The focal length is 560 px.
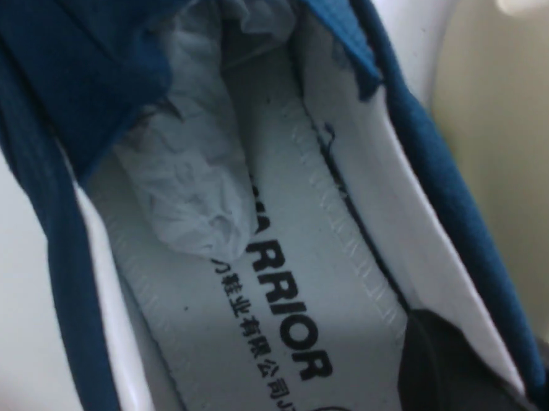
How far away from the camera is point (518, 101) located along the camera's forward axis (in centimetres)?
20.5

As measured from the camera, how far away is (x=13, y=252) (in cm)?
21.8

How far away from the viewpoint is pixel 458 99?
0.225 m

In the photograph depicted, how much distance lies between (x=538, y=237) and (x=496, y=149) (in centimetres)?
3.5

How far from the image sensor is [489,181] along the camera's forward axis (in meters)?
0.216

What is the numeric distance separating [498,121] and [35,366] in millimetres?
203

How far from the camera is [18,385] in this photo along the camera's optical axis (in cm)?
22.1

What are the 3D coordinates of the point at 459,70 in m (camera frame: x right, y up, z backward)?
(0.072, 0.053, -0.226)

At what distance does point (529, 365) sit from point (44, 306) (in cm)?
18.9

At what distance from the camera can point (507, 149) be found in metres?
0.208

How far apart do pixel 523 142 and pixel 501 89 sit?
0.021 metres

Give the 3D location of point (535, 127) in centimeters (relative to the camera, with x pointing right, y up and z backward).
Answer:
(8.9, 2.7, -20.0)

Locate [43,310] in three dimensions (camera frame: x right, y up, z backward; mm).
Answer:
(-93, -43, -221)

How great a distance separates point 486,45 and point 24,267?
0.650 ft

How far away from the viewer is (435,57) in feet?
0.790

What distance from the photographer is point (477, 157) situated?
0.719 feet

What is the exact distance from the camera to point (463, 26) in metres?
0.230

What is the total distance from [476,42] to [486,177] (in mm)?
52
